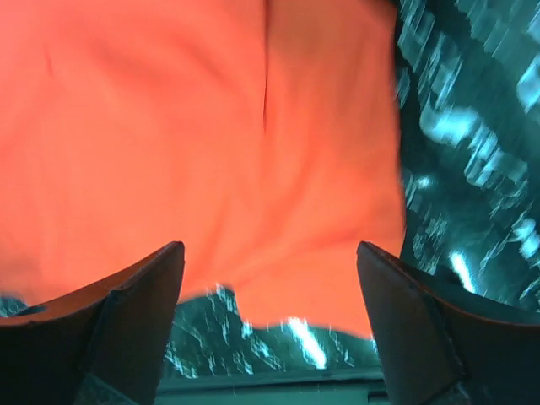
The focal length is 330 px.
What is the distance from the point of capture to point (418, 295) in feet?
0.291

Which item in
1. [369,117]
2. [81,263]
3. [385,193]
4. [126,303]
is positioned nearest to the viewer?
[126,303]

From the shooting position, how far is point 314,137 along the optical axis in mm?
241

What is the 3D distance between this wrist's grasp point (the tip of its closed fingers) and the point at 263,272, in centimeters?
18.4

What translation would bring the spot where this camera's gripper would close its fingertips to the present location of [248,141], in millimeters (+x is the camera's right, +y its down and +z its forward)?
(-17, -69, 106)

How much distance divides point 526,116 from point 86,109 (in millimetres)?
322

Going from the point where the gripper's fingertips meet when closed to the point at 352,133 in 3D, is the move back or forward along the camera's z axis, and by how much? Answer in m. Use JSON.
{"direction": "forward", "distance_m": 0.083}

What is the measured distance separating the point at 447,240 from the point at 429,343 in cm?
20.1

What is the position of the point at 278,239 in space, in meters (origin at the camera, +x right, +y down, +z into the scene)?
(0.005, 0.030, 0.300)

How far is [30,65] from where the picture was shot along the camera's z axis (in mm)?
264

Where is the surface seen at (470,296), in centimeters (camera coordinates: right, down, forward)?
(5.2, 2.4, 8.7)

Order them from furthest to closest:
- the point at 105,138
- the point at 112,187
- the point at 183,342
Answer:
the point at 183,342, the point at 112,187, the point at 105,138

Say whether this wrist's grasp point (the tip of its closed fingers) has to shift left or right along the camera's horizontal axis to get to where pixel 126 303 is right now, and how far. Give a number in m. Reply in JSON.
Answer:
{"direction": "left", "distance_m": 0.040}

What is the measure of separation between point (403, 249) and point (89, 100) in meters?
0.288

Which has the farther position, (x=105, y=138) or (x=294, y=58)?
(x=105, y=138)

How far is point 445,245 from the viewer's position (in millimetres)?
262

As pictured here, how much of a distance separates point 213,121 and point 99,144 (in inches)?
4.53

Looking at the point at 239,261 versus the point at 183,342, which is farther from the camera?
the point at 183,342

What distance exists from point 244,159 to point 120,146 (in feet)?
0.369

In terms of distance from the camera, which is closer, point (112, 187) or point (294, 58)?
point (294, 58)

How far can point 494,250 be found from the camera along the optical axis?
0.253m

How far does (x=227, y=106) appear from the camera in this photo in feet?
0.797

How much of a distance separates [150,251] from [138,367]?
0.269 metres

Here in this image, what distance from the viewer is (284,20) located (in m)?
0.203

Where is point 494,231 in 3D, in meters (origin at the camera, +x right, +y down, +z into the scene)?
(0.166, 0.019, 0.245)

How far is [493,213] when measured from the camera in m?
0.238

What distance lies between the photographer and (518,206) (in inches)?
9.07
